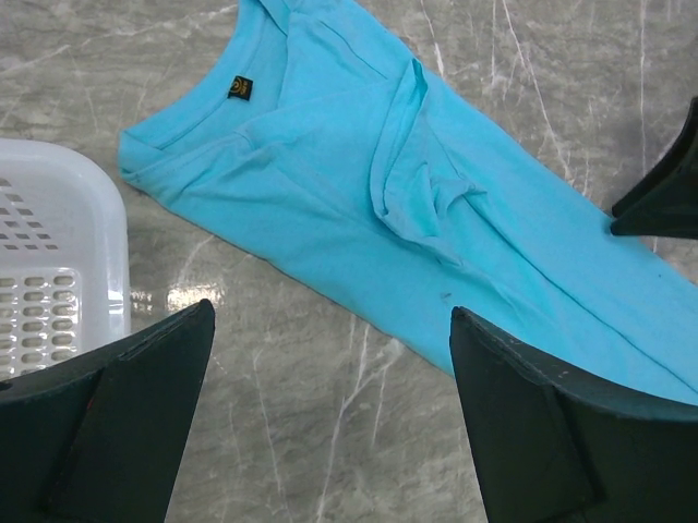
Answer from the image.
Left/right direction to push the small black label to the teal shirt seen at column 354, row 173: right.
In this shot, the vertical image direction of the teal shirt seen at column 354, row 173 with respect to the small black label is down.
